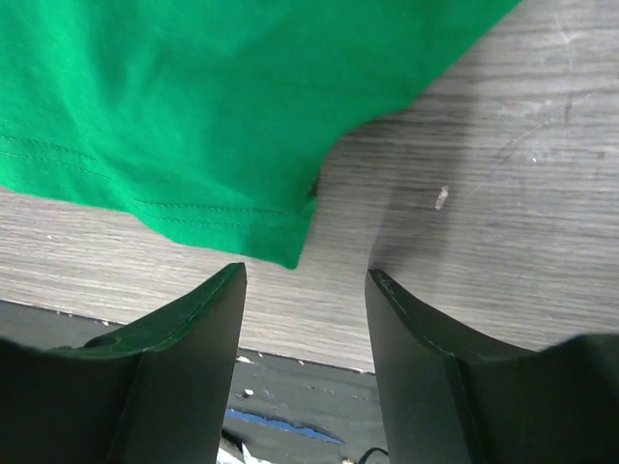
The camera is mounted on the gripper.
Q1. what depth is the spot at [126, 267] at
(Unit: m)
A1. 0.19 metres

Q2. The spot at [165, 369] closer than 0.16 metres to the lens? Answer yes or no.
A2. Yes

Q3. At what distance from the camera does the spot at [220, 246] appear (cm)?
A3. 15 centimetres

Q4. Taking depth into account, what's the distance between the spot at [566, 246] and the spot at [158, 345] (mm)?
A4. 124 millimetres

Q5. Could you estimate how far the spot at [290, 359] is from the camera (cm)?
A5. 19 centimetres

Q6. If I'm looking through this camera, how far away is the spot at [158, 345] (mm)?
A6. 71 millimetres

